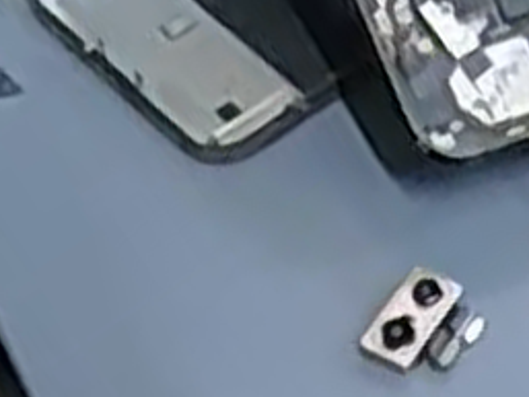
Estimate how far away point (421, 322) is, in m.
0.290
